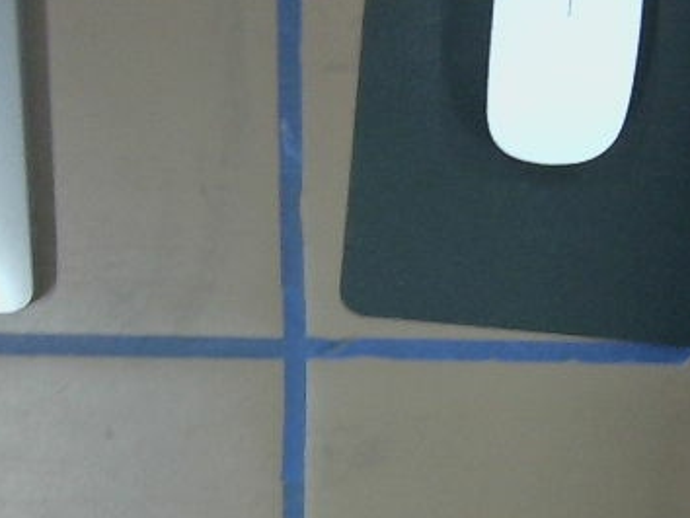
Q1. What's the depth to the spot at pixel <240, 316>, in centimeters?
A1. 39.6 cm

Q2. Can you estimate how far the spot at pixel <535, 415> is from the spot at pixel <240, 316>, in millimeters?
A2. 138 mm

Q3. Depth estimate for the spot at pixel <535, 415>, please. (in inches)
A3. 15.6 in

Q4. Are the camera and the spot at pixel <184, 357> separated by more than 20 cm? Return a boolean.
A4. true

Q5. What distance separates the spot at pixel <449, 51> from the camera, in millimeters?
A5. 375 mm

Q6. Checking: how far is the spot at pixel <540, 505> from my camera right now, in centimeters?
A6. 40.2 cm

